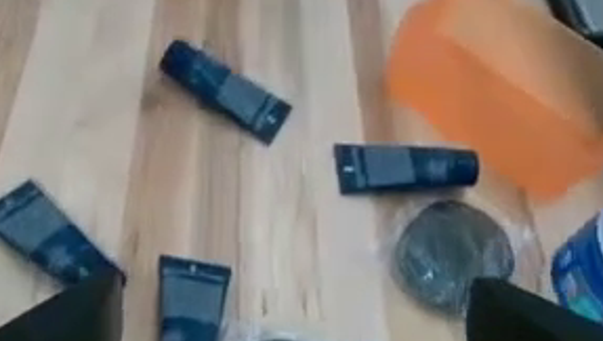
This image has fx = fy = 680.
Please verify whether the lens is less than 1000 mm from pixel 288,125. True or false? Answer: true
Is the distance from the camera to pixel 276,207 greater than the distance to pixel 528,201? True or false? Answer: false
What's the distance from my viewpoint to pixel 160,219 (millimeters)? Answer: 444 mm
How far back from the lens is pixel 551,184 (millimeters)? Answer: 544 mm
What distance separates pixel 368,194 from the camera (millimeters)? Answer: 510 mm
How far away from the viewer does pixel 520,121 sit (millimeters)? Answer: 527 mm
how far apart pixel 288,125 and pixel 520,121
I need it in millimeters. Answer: 172 mm
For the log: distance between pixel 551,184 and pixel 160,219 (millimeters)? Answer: 300 mm
